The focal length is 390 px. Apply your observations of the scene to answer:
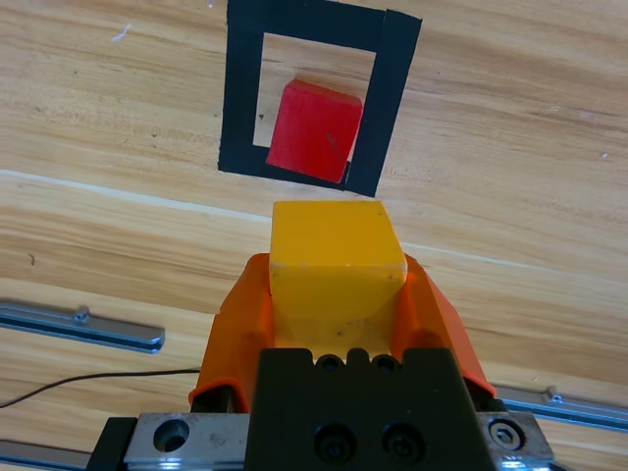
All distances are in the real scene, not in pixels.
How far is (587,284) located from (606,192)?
69 millimetres

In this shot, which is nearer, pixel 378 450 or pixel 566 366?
pixel 378 450

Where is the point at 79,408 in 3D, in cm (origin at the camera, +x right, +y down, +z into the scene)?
(-22.5, 15.9, 36.6)

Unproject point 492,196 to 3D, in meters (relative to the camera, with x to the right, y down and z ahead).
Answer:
(0.114, -0.030, 0.244)

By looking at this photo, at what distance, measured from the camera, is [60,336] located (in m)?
0.303

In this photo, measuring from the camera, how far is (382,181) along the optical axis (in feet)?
0.799

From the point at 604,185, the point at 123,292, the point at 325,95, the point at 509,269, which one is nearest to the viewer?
the point at 325,95

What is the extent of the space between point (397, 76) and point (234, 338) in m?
0.178

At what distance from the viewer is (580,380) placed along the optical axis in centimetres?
31.3

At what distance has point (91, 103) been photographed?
231 mm

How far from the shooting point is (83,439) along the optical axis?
0.388 meters

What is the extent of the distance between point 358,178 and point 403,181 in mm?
29

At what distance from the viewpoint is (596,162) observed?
0.755ft

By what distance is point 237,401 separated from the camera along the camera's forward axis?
8.9 centimetres

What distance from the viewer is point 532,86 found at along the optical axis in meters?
0.213

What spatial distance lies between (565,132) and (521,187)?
0.038 meters

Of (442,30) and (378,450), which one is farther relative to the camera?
(442,30)

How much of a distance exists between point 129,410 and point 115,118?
0.899 feet

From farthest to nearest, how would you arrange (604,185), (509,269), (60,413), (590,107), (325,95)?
1. (60,413)
2. (509,269)
3. (604,185)
4. (590,107)
5. (325,95)

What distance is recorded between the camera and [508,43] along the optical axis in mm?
203

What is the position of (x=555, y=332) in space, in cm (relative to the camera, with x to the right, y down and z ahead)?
(18.5, 6.8, 29.1)

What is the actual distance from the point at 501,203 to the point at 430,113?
0.077 m

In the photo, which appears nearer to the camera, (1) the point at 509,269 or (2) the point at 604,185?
(2) the point at 604,185
